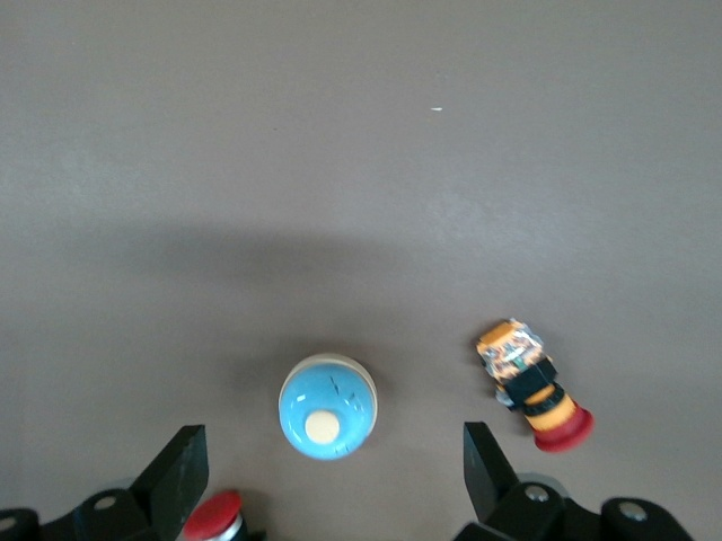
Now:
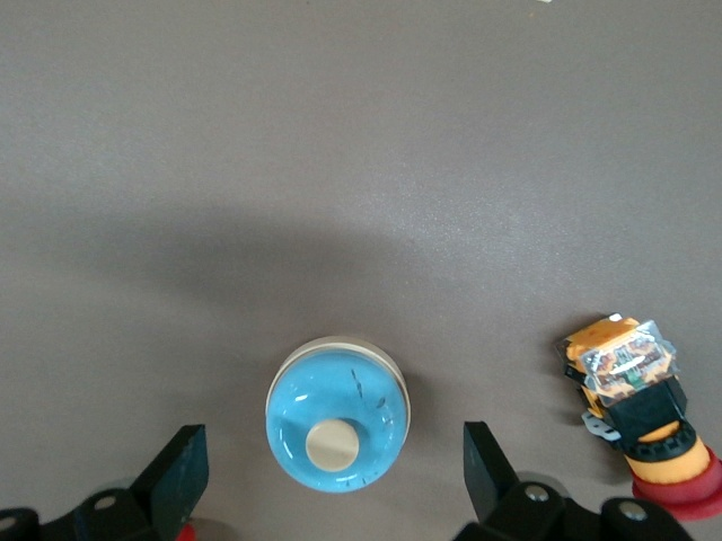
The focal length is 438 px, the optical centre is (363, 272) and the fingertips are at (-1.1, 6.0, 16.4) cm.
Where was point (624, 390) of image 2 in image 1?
[512, 372]
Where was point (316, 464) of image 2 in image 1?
[314, 441]
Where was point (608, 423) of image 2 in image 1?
[506, 394]
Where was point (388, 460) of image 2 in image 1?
[363, 434]
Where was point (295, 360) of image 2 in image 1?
[297, 371]
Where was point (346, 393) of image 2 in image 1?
[328, 392]
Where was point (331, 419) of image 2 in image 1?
[319, 410]
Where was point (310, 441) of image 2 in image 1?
[308, 425]
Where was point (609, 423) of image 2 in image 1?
[506, 394]
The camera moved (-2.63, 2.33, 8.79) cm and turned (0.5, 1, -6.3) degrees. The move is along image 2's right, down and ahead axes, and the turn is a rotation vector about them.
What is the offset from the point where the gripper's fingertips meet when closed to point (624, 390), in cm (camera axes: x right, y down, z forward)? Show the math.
Same point in image 1: (512, 372)
Lens distortion: small
With the camera's turn undone = (512, 372) rotated by (-0.5, -1, 6.3) degrees = (492, 391)
Shift in x = 492 - 624 = -132 px
Pixels from centre = 492 - 363 = 129 px
Depth = (focal length * move right - pixels from centre * move ahead) / shift = (438 * (-2.63) - 129 * 8.79) / (-132) = (-1151.94 - 1133.91) / (-132) = -2285.85 / (-132) = 17.3 cm
Right of the camera = (x - centre x) * depth / focal length = (624 - 363) * 17.3 / 438 = 10.3 cm
Down from the camera = (y - centre y) * depth / focal length = (390 - 272) * 17.3 / 438 = 4.7 cm
From the fingertips = (right, down, depth) - fingertips = (10.3, 4.7, 17.3) - (-1.1, 6.0, 16.4) = (11.4, -1.3, 0.9) cm
Between the fingers? no
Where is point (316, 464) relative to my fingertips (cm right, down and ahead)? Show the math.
Same point in image 1: (314, 441)
Lens distortion: small
With the camera's turn undone = (314, 441) rotated by (-0.5, -1, 6.3) degrees = (287, 439)
Shift in x = 287 - 316 = -29 px
Pixels from centre = 287 - 363 = -76 px
Depth = (focal length * move right - pixels from centre * move ahead) / shift = (438 * (-2.63) - (-76) * 8.79) / (-29) = (-1151.94 - (-668.04)) / (-29) = -483.9 / (-29) = 16.7 cm
Right of the camera = (x - centre x) * depth / focal length = (316 - 363) * 16.7 / 438 = -1.8 cm
Down from the camera = (y - centre y) * depth / focal length = (464 - 272) * 16.7 / 438 = 7.3 cm
From the fingertips = (right, down, depth) - fingertips = (-1.8, 7.3, 16.7) - (-1.1, 6.0, 16.4) = (-0.7, 1.3, 0.3) cm
Between the fingers? maybe
